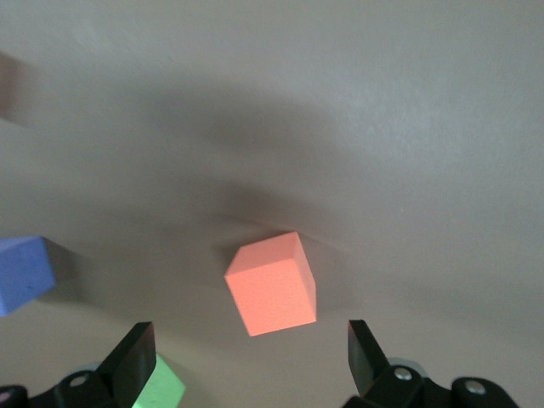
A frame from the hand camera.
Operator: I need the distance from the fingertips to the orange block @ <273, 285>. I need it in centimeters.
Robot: 10.2 centimetres
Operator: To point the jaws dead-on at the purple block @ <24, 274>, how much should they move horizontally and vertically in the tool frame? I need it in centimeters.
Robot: left by 24.1 centimetres, down by 3.0 centimetres
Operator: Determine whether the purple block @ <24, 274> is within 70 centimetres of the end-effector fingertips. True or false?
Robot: true
